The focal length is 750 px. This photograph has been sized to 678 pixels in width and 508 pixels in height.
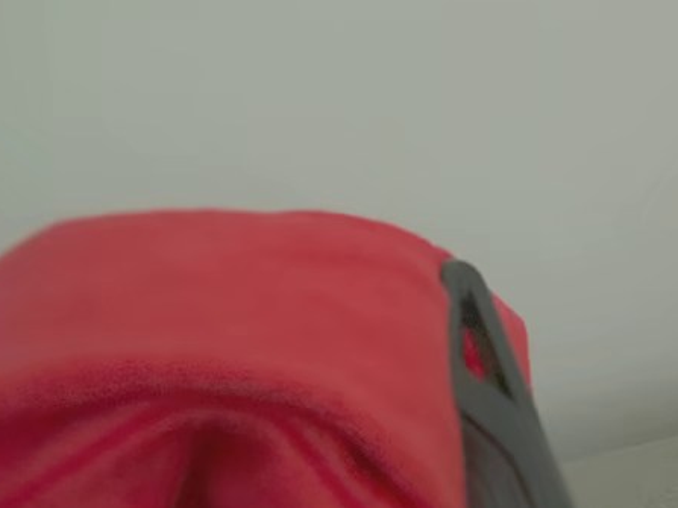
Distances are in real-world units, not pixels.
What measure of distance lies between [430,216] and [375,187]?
3.9cm

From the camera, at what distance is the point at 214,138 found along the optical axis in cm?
33.9

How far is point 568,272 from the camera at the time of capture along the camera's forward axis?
0.46 meters

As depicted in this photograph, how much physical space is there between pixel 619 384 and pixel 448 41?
1.023ft

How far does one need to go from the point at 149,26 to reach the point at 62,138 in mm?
59

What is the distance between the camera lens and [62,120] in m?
0.31

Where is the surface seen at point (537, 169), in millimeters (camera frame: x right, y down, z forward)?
(112, -49, 406)

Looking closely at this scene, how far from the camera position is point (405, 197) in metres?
0.39

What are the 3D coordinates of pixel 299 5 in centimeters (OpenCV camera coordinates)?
(-1.7, -10.8, 32.0)

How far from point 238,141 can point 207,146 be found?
0.047 ft

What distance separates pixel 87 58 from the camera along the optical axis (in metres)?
0.30

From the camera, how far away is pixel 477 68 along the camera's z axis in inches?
14.31

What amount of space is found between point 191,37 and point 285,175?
0.08 metres

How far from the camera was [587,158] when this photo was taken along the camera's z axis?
416 mm

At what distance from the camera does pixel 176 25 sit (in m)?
0.31

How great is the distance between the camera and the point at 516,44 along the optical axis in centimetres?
36.5

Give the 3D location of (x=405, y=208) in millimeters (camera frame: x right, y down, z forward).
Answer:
(35, -25, 392)
